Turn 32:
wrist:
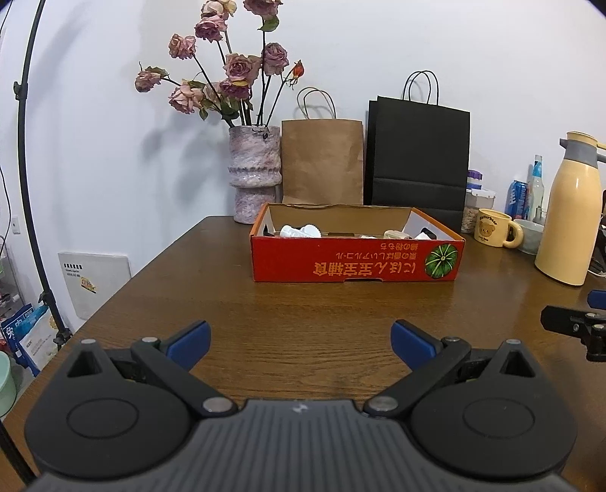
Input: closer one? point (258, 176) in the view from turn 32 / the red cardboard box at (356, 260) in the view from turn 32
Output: the red cardboard box at (356, 260) in the view from turn 32
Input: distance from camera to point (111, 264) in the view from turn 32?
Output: around 34.2 inches
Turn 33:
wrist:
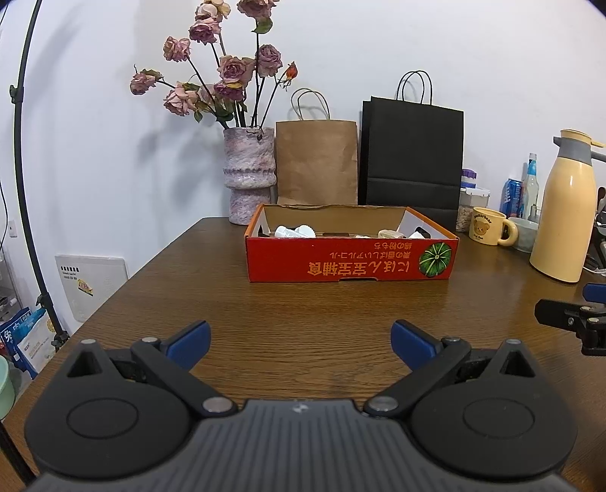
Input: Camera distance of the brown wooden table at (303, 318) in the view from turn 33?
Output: around 13.0 inches
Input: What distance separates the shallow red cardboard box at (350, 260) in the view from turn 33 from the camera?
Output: around 15.7 inches
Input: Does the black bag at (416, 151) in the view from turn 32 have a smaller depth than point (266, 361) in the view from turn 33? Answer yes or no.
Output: no
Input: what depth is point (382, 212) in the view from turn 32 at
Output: around 23.5 inches
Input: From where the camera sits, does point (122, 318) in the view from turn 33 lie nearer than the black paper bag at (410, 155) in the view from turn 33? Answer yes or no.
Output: yes
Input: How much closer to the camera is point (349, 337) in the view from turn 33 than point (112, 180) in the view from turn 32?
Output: 18.6 inches
